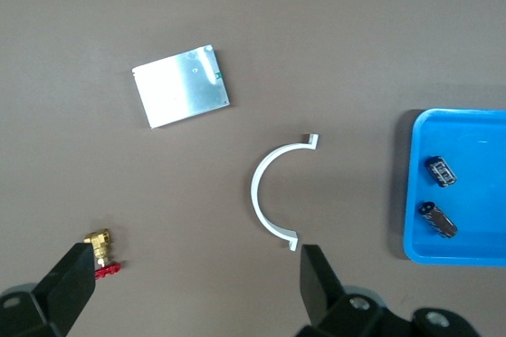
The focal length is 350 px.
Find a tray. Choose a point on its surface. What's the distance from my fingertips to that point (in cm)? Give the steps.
Where the fingertips would meet: pixel (197, 263), depth ≈ 16.4 cm
Tray: pixel (470, 190), depth ≈ 60.9 cm
Forward = object depth - fingertip depth = 60.9 - 16.4 = 44.5 cm
Right of the fingertips ≈ 45.0 cm
Down from the fingertips ≈ 4.3 cm
Straight-line distance = sqrt(forward^2 + right^2 + down^2) = sqrt(44.5^2 + 45.0^2 + 4.3^2) = 63.4 cm
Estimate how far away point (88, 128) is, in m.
0.593
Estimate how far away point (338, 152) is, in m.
0.601
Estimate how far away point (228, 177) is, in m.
0.602
